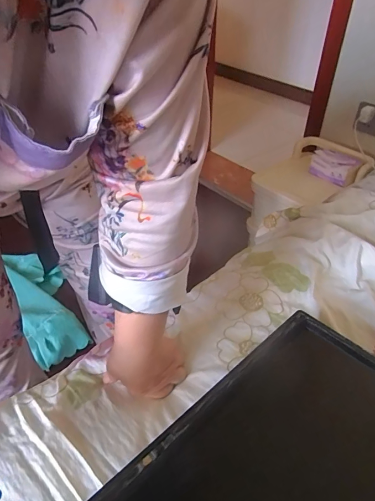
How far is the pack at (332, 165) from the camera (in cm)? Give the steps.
Endpoints: (311, 158), (355, 175)
Physical span ≈ 15.3 cm
Span in pixels = √((355 − 311)² + (175 − 158)²) = 47 px
Focal length ≈ 350 px
Distance = focal length × physical span ÷ span in pixels = 350 × 15.3 ÷ 47 = 113.9 cm
